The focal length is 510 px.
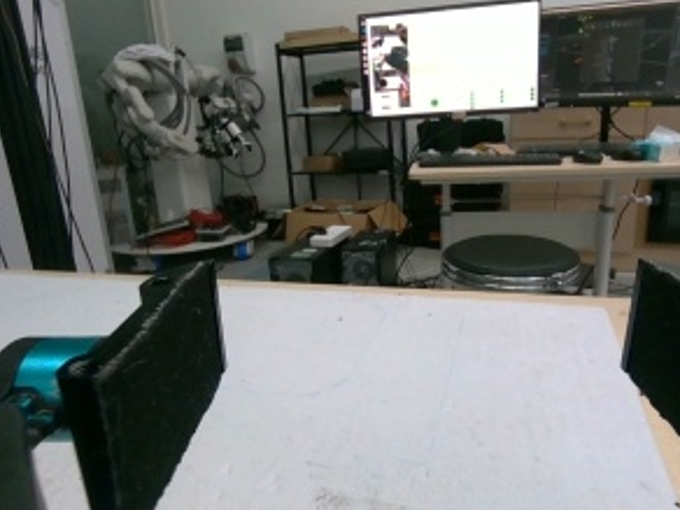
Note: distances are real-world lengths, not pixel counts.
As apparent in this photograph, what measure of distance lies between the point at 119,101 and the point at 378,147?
1.620 m

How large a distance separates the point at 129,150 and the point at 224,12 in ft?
4.000

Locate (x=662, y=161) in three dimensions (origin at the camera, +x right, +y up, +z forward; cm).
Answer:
(96.8, 28.0, 145.7)

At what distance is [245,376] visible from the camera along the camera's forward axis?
38.5 cm

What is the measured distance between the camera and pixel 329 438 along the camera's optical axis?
30.2 centimetres

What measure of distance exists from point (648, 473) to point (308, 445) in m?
0.184

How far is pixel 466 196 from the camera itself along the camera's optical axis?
2.813 meters

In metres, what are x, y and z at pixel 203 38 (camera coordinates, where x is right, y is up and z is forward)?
(-0.985, 1.575, 3.747)

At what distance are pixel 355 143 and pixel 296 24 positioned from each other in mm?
873

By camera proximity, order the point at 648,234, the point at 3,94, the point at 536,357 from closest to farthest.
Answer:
the point at 536,357 < the point at 3,94 < the point at 648,234

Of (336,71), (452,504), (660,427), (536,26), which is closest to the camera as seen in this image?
(452,504)

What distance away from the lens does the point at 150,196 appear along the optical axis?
130.69 inches

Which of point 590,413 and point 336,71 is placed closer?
point 590,413

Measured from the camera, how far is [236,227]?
3.286 meters

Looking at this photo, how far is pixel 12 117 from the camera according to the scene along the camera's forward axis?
140.1 centimetres

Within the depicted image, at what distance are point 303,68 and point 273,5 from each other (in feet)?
1.467

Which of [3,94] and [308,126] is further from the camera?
[308,126]

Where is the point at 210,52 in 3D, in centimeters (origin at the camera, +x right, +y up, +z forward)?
(-93.6, 147.8, 375.7)

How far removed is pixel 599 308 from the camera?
45.4cm

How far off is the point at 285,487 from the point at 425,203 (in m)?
2.899

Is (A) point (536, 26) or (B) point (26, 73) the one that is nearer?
(B) point (26, 73)

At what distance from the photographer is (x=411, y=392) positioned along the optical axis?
34.5cm

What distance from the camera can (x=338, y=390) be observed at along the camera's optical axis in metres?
0.355
